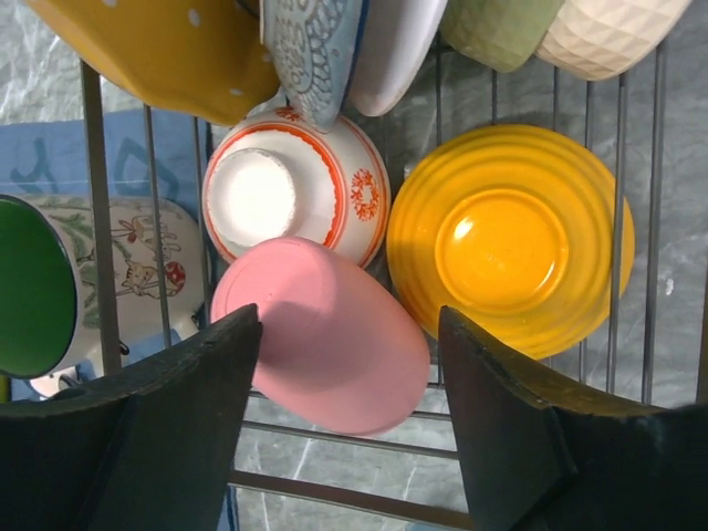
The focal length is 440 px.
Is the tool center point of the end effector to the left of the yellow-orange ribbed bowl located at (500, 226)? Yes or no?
Yes

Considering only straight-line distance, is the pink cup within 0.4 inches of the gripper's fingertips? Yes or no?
No

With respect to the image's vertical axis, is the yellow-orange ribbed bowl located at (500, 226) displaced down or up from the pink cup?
Up

